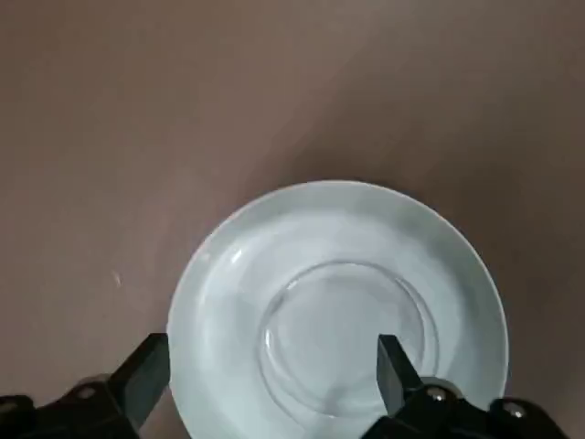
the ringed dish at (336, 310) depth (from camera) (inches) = 7.9
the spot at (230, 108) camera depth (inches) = 8.1
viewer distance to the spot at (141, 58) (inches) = 8.1
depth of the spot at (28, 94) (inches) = 8.2
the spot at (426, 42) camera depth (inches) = 8.0
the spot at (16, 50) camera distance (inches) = 8.1
